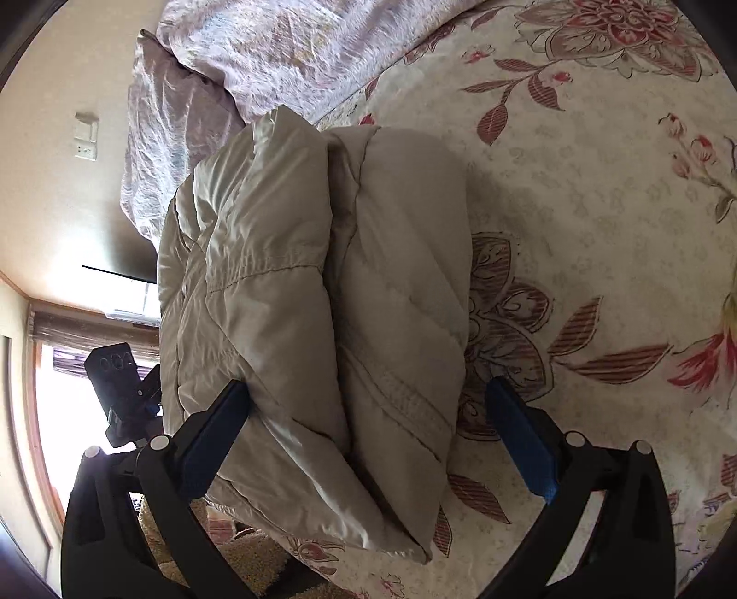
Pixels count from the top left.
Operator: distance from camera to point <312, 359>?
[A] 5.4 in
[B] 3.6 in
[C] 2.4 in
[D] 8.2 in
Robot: [B] 3.6 in
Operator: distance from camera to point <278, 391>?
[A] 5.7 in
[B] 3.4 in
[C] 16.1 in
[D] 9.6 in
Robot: [B] 3.4 in
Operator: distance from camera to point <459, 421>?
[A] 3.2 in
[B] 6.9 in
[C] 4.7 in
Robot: [C] 4.7 in
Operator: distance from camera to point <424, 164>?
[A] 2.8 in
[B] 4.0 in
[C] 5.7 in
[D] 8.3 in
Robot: [B] 4.0 in
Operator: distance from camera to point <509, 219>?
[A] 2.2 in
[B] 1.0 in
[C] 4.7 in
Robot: [C] 4.7 in
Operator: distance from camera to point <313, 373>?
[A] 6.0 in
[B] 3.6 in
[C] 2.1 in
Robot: [B] 3.6 in
